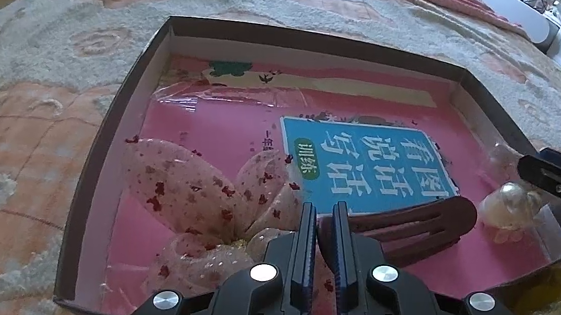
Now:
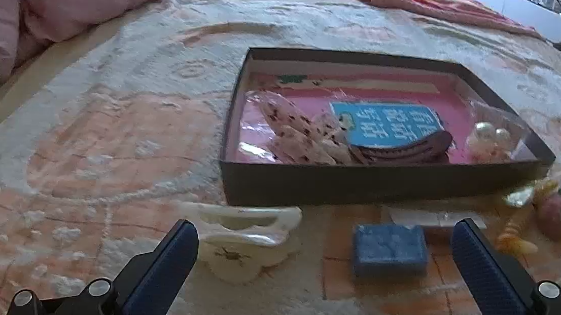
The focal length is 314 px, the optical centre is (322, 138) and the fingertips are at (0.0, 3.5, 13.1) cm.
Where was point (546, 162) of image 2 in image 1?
out of view
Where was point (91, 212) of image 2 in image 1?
out of view
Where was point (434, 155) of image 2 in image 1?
[447, 241]
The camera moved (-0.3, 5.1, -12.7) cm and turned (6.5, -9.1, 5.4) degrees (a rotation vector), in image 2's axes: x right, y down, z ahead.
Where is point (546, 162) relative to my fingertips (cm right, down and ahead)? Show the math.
In image 1: out of view, so can't triangulate
Depth by eye ≈ 23.7 cm
Right of the camera ≈ 20.9 cm
Down from the camera ≈ 2.3 cm
From the fingertips = (right, down, depth) - fingertips = (20.9, 2.3, 23.7) - (0.0, 3.5, 13.1) = (20.9, -1.2, 10.6) cm
Between the fingers? no
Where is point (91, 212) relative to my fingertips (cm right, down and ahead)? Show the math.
In image 1: out of view, so can't triangulate
Depth by eye ≈ 18.1 cm
Right of the camera ≈ -17.1 cm
Down from the camera ≈ 5.5 cm
From the fingertips = (right, down, depth) - fingertips = (-17.1, 5.5, 18.1) - (0.0, 3.5, 13.1) = (-17.1, 2.0, 5.0) cm
Between the fingers? no
